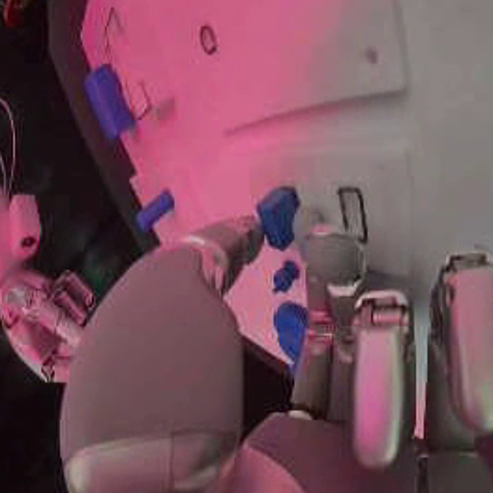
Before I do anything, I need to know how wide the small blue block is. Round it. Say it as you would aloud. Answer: Two centimetres.
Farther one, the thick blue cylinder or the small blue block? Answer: The thick blue cylinder.
